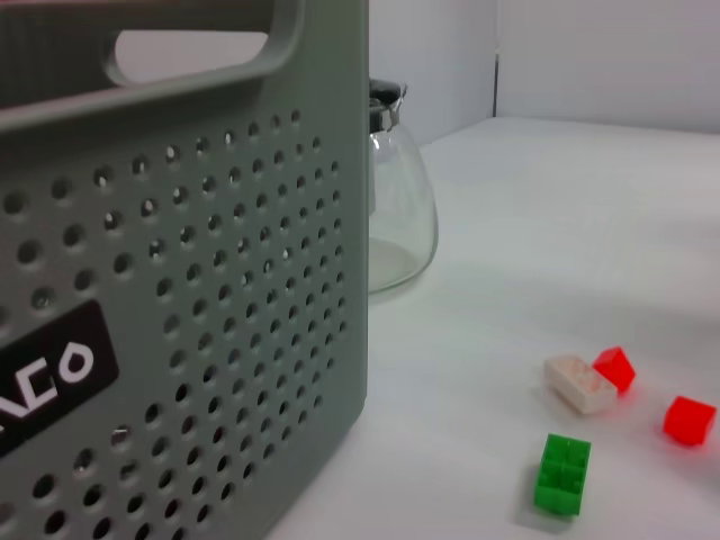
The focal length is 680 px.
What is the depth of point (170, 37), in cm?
48.4
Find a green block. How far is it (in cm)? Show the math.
Location: (563, 474)
Endpoints: (538, 472), (584, 480)
Apparent span = √((584 − 538)² + (480 − 472)²) = 47 px
Real span ≈ 1.6 cm
Depth = focal length × real span / apparent span = 680 × 1.6 / 47 = 23.1 cm
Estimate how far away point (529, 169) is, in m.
0.660
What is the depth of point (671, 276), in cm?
42.6
